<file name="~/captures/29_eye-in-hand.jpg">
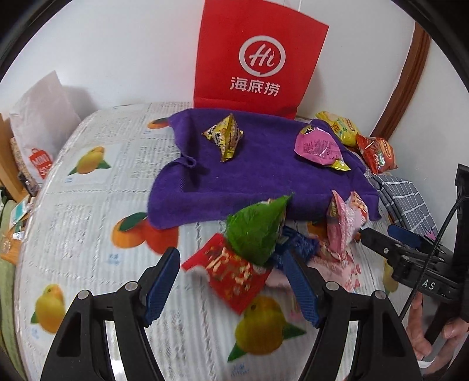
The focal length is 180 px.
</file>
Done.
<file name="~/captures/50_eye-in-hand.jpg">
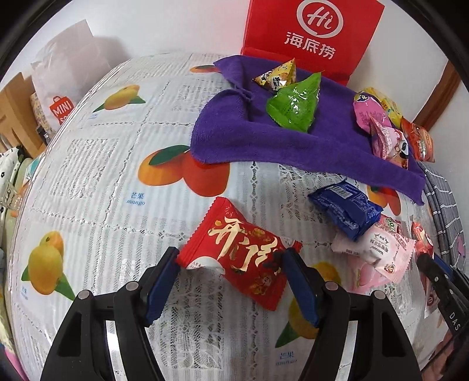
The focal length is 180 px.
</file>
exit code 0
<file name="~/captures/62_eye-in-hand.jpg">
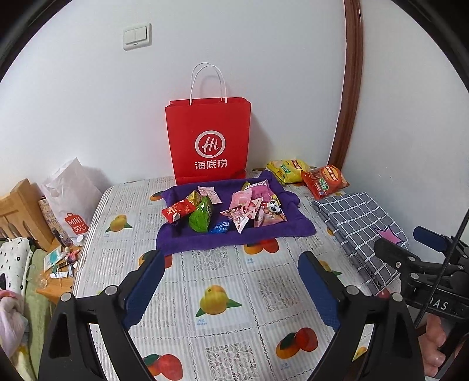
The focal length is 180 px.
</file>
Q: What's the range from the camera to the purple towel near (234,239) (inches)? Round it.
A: 15 in
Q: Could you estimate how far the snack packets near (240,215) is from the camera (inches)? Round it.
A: 17 in
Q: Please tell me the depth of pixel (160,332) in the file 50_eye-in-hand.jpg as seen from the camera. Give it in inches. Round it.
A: 4 in
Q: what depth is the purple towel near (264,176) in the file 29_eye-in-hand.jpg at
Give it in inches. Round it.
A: 10 in
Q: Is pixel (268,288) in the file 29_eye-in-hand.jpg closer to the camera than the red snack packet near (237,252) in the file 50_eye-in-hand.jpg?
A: no
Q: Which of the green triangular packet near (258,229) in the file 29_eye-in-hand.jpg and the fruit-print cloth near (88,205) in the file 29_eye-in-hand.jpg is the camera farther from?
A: the fruit-print cloth
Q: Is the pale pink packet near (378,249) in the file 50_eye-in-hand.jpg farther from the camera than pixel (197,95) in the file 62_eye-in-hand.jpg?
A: no
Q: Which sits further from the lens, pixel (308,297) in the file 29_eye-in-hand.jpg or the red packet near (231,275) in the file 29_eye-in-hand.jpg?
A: the red packet near (231,275) in the file 29_eye-in-hand.jpg
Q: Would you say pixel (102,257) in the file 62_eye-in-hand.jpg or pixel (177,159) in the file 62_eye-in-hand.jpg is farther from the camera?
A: pixel (177,159) in the file 62_eye-in-hand.jpg
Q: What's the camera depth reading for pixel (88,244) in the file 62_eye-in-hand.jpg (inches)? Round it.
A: 14 in
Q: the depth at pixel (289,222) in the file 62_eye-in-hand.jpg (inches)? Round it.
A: 17 in
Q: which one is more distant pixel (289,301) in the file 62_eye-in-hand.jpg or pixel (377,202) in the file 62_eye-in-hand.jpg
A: pixel (377,202) in the file 62_eye-in-hand.jpg
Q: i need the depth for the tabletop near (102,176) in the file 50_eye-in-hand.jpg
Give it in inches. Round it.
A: 5 in
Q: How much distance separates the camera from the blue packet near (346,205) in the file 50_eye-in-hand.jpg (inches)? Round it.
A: 5 in
